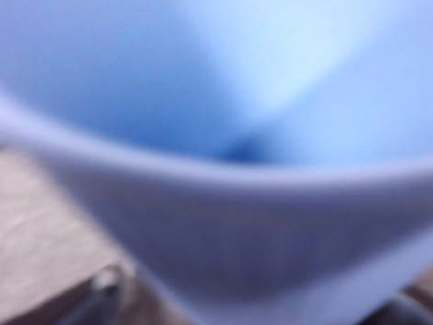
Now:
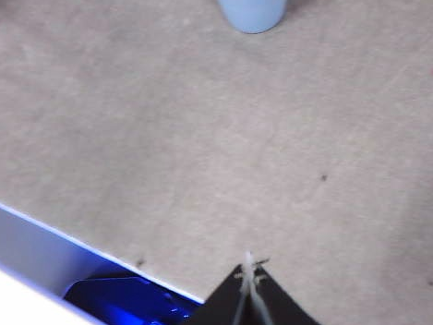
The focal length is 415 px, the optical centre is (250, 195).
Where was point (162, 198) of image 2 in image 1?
out of view
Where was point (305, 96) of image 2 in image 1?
out of view
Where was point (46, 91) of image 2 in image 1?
out of view
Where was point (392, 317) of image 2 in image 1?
out of view
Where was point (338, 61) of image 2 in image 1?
out of view
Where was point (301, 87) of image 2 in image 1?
out of view
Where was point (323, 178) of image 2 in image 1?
out of view
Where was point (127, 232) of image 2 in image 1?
out of view
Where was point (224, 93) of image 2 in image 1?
out of view
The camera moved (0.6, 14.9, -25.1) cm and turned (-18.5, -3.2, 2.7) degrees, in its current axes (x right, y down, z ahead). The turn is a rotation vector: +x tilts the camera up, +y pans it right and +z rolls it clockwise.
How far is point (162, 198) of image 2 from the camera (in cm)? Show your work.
Same point in image 1: out of view, so can't triangulate
Estimated depth ≈ 34.8 cm
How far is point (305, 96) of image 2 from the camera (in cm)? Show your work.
Same point in image 1: out of view, so can't triangulate
Estimated depth ≈ 35.8 cm
